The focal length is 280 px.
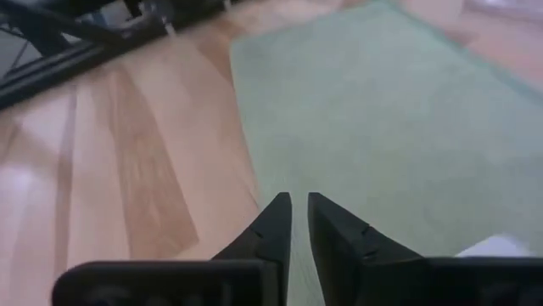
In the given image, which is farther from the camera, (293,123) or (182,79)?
(182,79)

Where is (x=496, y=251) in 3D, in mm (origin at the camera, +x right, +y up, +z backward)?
(114, -49, -139)

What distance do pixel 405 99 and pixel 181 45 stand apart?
1.181 ft

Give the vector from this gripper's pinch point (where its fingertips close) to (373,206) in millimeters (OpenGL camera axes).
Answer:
(52, -14, -63)

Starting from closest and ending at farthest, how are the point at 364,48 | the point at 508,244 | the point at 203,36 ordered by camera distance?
the point at 508,244, the point at 364,48, the point at 203,36

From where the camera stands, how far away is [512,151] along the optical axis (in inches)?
6.91

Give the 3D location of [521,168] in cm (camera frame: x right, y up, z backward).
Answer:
(15.1, -0.9, -16.6)

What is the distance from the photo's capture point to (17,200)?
0.27m

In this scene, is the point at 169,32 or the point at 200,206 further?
the point at 169,32

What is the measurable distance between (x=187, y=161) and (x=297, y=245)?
0.420 feet

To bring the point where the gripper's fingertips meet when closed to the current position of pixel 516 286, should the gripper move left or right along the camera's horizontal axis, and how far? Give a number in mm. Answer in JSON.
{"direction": "right", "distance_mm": 22}

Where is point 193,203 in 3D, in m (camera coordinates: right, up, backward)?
(-0.060, -0.037, -0.209)

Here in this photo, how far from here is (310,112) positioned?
0.823 ft

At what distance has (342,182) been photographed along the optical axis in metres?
0.19

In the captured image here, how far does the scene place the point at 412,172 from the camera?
0.18 m

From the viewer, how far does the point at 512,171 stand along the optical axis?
0.546 feet

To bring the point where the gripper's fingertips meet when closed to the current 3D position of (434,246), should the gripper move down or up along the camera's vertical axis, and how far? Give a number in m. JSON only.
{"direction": "down", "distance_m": 0.031}

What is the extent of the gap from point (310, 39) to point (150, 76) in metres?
0.23

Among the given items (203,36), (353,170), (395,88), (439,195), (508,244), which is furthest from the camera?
(203,36)

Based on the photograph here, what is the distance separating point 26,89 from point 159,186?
377 mm

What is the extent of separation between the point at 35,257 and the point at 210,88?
0.728 ft

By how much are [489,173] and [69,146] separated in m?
0.39

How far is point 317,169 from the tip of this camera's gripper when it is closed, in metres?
0.10

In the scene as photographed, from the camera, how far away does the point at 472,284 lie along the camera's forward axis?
0.118ft

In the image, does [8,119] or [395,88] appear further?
[8,119]

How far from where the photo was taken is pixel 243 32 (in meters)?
0.41

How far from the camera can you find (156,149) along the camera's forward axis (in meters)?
0.27
